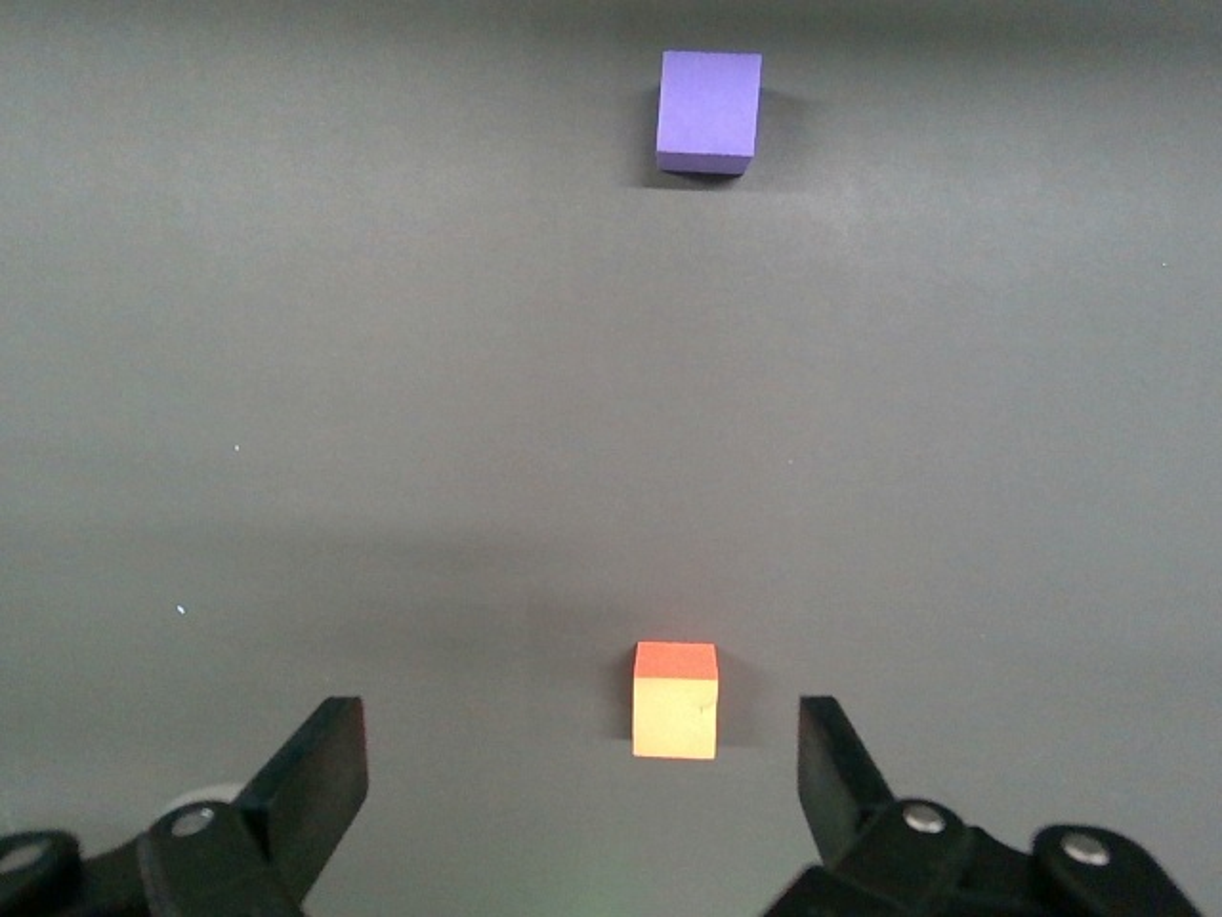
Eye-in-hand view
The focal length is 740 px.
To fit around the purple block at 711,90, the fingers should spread 6.2 cm.
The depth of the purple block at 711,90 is 45.4 cm.
